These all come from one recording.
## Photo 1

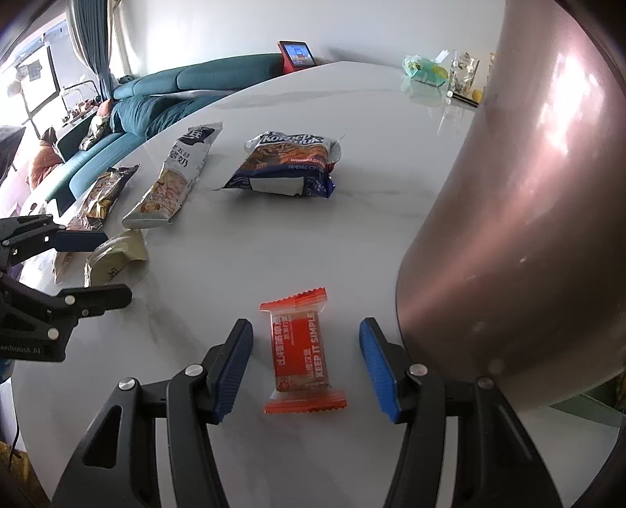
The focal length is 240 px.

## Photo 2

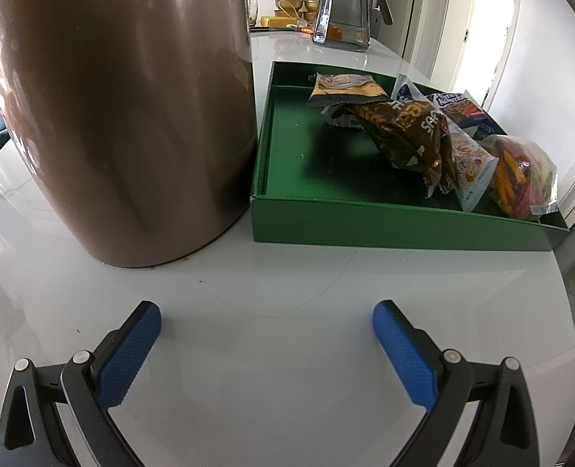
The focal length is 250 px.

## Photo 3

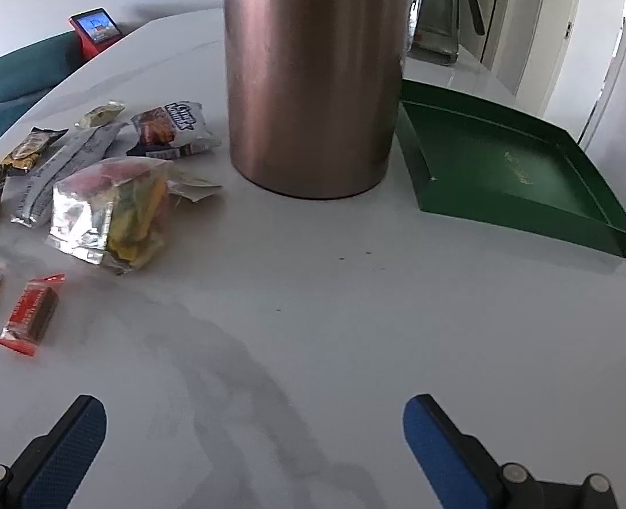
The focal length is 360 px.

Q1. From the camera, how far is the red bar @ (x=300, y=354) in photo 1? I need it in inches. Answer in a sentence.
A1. The z-distance from the camera to the red bar @ (x=300, y=354) in photo 1 is 4.1 inches.

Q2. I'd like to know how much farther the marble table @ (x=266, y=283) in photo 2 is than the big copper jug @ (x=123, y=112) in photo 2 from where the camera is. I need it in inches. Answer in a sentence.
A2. Depth-wise, the marble table @ (x=266, y=283) in photo 2 exceeds the big copper jug @ (x=123, y=112) in photo 2 by 2.4 inches.

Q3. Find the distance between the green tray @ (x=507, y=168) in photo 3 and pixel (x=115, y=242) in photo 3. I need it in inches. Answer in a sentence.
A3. Measured point to point, the green tray @ (x=507, y=168) in photo 3 and pixel (x=115, y=242) in photo 3 are 15.4 inches apart.

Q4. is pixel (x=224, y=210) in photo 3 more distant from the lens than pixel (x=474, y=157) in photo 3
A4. No

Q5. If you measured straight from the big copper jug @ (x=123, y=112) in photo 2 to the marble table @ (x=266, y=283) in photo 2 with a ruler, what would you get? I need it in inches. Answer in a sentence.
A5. Measured point to point, the big copper jug @ (x=123, y=112) in photo 2 and the marble table @ (x=266, y=283) in photo 2 are 3.9 inches apart.

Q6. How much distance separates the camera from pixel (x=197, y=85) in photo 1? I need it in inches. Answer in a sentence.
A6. Measured from the camera, pixel (x=197, y=85) in photo 1 is 35.9 inches away.

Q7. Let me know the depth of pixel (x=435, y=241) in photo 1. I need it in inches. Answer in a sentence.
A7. The image puts pixel (x=435, y=241) in photo 1 at a depth of 3.8 inches.

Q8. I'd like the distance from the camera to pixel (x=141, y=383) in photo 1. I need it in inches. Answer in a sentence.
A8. Pixel (x=141, y=383) in photo 1 appears at a camera distance of 4.1 inches.

